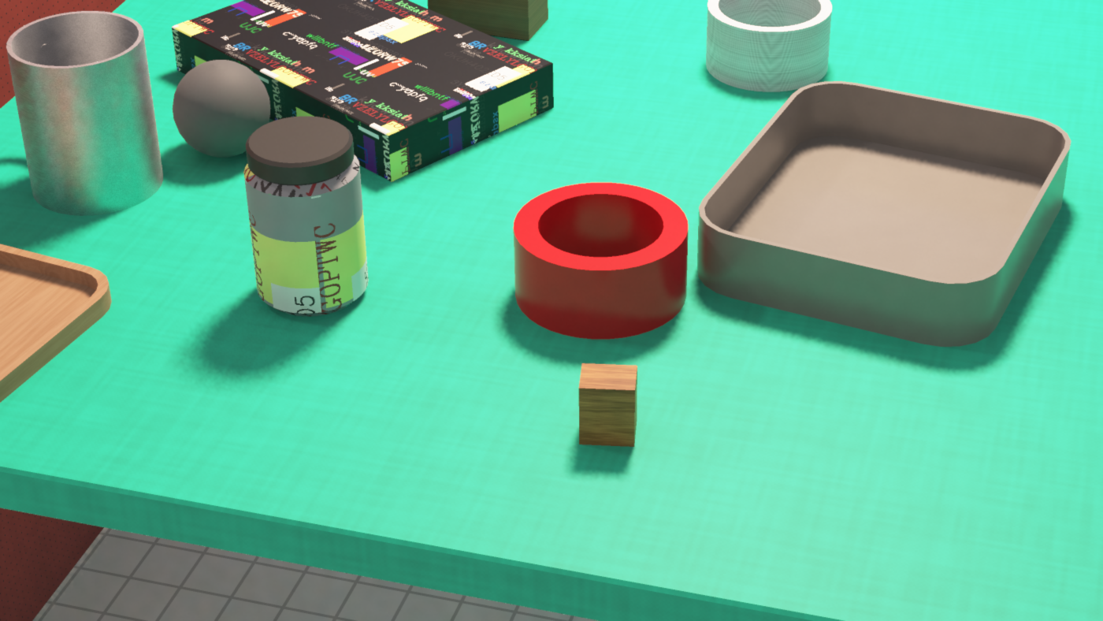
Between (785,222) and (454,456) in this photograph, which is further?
(785,222)

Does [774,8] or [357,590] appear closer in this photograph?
[774,8]

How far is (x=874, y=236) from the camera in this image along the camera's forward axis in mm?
1268

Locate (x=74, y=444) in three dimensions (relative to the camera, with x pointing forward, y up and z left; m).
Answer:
(1.097, -0.074, 0.264)

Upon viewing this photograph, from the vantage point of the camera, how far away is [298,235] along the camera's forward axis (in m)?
1.17

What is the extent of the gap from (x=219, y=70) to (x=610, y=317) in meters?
0.35

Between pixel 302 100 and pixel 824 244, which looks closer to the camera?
pixel 824 244

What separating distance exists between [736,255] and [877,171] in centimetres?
19.0

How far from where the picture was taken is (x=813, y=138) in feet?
4.53

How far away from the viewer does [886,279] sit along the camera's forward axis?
45.55 inches

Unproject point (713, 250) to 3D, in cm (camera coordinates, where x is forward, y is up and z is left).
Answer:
(120.6, 3.7, -9.9)

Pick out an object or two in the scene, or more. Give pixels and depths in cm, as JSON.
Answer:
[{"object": "block", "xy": [607, 404], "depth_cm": 107.4}, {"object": "tray", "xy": [885, 212], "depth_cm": 129.3}]

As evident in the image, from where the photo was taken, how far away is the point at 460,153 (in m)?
1.38

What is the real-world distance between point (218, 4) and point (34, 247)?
385 millimetres

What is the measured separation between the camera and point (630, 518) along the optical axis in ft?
3.40

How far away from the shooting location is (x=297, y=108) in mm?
1392

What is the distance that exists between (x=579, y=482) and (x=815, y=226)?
12.00 inches

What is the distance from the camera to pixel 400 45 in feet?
4.72
